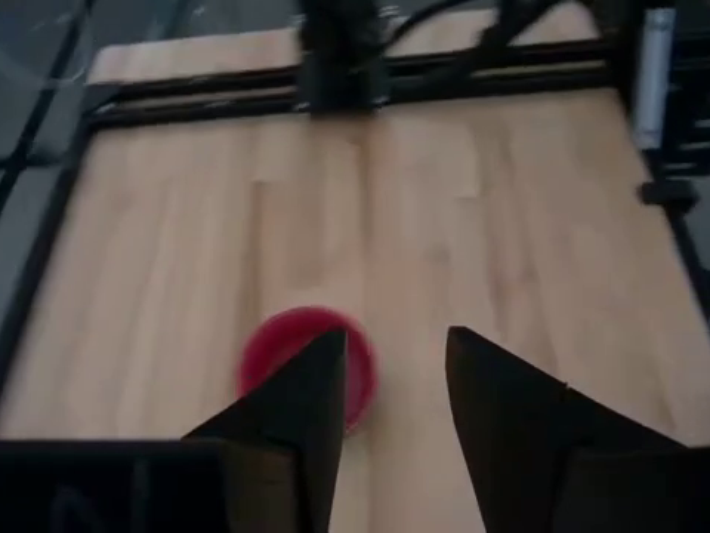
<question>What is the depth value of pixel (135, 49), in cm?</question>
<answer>The camera is 75.7 cm from pixel (135, 49).</answer>
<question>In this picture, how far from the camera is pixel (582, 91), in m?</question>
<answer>It's 0.638 m away.</answer>
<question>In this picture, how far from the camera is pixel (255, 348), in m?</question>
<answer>Looks like 0.427 m.</answer>
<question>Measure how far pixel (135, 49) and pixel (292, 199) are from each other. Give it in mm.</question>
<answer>Roughly 407 mm in a straight line.</answer>
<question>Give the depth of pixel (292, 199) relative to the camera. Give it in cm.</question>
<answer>Pixel (292, 199) sits about 59.4 cm away.</answer>
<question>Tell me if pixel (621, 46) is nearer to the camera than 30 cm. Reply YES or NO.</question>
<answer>NO.</answer>
